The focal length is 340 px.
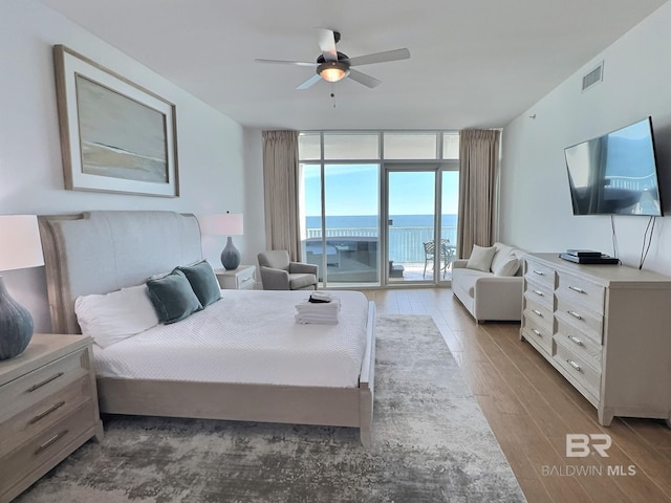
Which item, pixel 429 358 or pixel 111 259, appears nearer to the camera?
pixel 111 259

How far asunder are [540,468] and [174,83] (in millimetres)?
4569

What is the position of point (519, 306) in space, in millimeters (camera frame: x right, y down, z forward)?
(2287, 684, 4281)

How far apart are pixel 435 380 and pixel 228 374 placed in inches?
66.3

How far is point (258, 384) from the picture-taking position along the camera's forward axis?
2125 mm

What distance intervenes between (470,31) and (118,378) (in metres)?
3.61

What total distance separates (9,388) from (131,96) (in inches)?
98.2

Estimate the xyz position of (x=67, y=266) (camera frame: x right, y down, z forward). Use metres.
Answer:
(-1.76, 0.10, 2.27)

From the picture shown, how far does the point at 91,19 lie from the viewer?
98.2 inches

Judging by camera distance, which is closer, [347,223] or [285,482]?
[285,482]

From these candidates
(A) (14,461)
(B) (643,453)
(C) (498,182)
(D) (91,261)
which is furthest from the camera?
(C) (498,182)

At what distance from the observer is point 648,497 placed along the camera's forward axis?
171cm

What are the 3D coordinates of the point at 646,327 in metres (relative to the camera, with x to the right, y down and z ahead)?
(1.97, 0.48, 2.19)

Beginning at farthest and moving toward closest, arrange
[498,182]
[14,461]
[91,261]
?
[498,182] > [91,261] > [14,461]

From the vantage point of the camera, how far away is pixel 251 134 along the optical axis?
19.7 ft

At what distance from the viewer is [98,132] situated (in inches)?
107

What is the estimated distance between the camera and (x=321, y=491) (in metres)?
1.75

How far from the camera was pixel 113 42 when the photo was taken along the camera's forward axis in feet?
9.29

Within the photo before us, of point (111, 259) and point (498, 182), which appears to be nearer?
point (111, 259)

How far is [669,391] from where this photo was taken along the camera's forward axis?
2205mm

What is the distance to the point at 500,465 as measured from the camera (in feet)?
6.28

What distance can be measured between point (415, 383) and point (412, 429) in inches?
23.8

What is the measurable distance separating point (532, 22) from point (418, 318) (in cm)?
323
